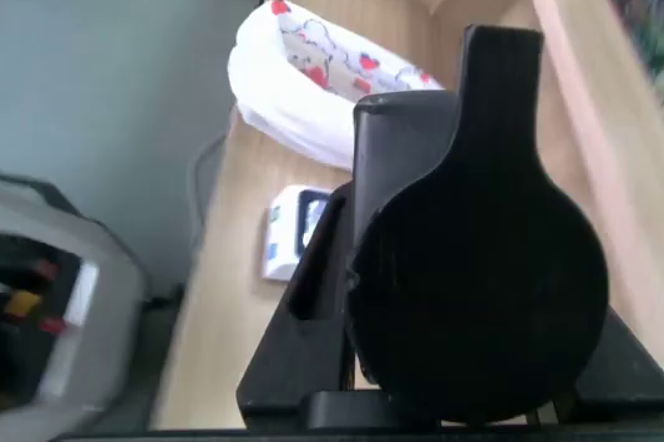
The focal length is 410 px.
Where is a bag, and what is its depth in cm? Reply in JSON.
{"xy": [293, 80], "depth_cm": 45.8}
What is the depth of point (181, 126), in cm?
124.6
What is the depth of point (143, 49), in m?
1.293
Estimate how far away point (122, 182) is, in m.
1.079
